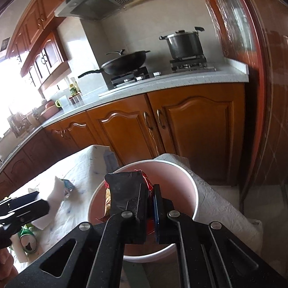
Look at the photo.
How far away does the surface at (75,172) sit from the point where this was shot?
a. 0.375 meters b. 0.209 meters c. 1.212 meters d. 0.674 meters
a. 0.375 meters
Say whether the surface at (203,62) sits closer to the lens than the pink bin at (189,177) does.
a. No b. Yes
a. No
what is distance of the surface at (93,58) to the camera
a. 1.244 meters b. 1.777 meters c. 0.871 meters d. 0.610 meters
c. 0.871 meters
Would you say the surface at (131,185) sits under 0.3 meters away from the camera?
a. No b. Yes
b. Yes
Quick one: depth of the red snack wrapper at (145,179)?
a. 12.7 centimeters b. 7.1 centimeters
a. 12.7 centimeters
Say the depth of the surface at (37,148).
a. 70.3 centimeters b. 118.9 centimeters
b. 118.9 centimeters
